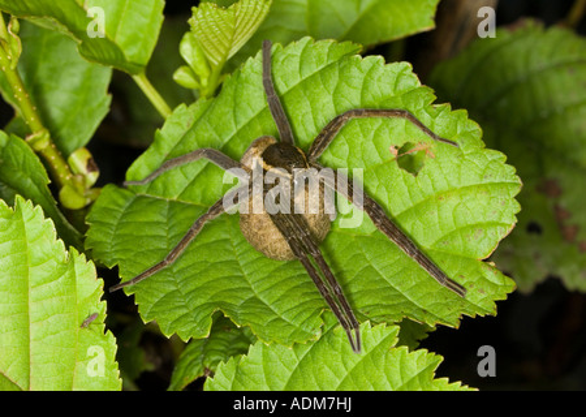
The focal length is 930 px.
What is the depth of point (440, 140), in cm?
12.8
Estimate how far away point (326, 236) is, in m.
0.136
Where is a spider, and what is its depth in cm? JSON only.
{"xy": [292, 223], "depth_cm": 13.4}
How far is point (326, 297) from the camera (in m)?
0.125
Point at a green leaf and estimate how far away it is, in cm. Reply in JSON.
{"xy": [360, 253], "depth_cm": 13.3}
